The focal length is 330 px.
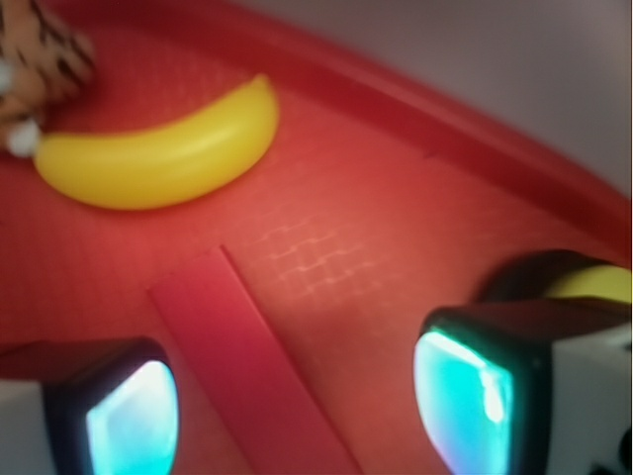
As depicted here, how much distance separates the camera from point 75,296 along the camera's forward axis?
0.114 m

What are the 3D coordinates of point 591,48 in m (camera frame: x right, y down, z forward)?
(0.164, -0.109, 0.159)

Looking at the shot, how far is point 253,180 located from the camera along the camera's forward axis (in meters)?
0.128

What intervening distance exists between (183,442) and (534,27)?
0.824 ft

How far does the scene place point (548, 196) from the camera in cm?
13.8

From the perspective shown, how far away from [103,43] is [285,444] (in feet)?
0.558

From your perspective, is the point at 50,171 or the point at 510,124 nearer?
the point at 50,171

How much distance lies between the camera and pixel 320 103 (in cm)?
13.6

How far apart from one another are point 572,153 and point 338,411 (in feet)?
0.503

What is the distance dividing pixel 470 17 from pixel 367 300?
0.148 m

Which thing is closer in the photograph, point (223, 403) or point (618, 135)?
point (223, 403)

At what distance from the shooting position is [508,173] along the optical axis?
0.137m

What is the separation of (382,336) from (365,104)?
9.4cm

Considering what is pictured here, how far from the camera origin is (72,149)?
0.344 ft

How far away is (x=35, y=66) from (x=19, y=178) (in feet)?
0.146

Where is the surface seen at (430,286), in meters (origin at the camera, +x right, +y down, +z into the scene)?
(0.052, 0.018, 0.130)

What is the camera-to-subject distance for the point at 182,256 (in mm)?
121

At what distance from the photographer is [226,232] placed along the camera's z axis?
12.4cm

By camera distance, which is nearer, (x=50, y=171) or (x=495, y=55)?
(x=50, y=171)

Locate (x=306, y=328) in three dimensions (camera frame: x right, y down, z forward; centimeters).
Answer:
(0.2, 3.2, 12.2)

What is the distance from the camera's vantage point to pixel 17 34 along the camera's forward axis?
0.099 m
